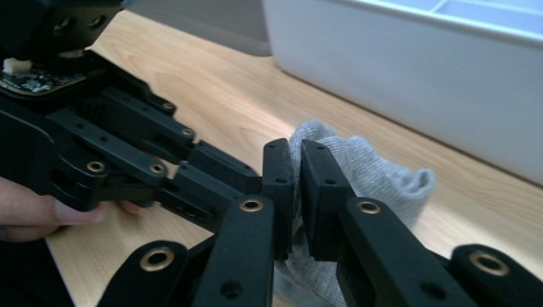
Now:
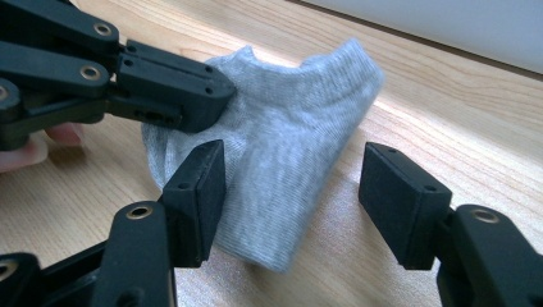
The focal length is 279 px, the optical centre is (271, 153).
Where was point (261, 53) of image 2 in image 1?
hidden
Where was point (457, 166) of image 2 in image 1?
hidden
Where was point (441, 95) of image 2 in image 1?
[456, 192]
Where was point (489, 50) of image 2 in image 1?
[496, 160]
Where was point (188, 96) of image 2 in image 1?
moved
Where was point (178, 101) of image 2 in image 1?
moved
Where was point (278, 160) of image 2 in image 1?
hidden
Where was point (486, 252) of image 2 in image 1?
on the gripper
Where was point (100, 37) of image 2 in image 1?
moved
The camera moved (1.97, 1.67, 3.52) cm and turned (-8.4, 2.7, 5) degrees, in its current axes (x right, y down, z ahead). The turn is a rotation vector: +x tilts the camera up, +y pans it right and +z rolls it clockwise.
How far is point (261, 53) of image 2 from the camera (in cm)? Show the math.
Match in image 1: hidden, so can't triangulate
Depth ~ 15.8 cm
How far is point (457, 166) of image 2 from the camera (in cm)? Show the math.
Match in image 1: hidden, so can't triangulate
Depth ~ 10.9 cm
